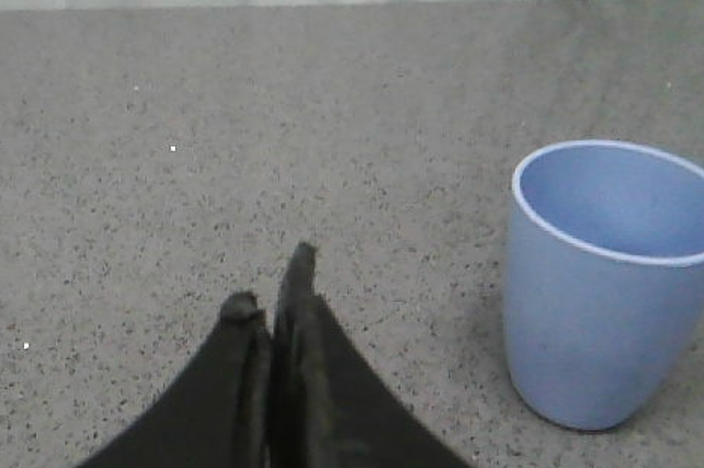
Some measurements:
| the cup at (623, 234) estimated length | 117 mm |
